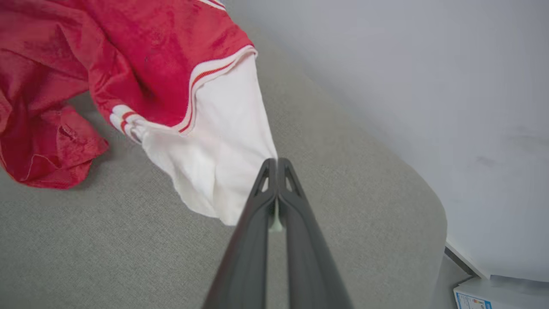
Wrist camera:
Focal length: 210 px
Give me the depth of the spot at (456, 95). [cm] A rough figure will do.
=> 39 cm
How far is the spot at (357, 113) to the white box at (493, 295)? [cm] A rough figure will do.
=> 78 cm
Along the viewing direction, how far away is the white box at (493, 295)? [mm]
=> 639 mm
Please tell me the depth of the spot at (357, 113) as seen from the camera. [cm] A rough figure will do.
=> 56 cm
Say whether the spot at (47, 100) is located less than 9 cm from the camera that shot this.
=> no
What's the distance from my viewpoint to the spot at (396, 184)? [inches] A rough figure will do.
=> 15 in
